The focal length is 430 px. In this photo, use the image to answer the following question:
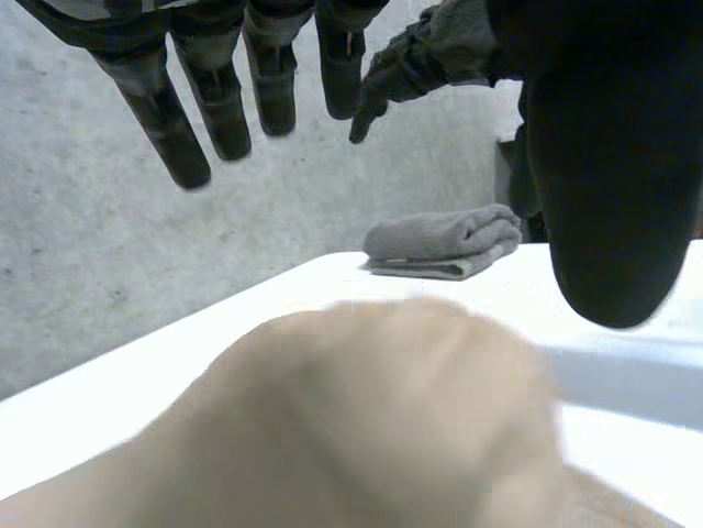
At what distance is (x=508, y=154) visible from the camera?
5.585ft

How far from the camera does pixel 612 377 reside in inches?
11.98

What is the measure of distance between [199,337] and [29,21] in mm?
472

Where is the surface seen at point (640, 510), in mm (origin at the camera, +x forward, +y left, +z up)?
(202, -136, -115)

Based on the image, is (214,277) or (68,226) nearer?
(68,226)

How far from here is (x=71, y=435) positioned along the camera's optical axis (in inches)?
15.72

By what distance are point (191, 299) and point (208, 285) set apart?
3.9cm

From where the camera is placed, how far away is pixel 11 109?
548 mm

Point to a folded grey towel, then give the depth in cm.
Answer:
[445, 242], 58.4 cm

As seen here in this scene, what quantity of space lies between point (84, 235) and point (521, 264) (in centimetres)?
61.2

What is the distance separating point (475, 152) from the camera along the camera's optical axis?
1.494 meters

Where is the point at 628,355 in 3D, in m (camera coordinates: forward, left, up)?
(0.325, -0.210, -0.067)

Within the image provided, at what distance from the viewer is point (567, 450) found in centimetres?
24.6

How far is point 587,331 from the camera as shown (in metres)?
0.375

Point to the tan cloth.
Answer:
(383, 418)

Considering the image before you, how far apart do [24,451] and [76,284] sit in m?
0.274

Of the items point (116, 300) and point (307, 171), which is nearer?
point (116, 300)

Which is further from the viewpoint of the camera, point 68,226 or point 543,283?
point 68,226

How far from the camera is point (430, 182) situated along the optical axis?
1.282 m
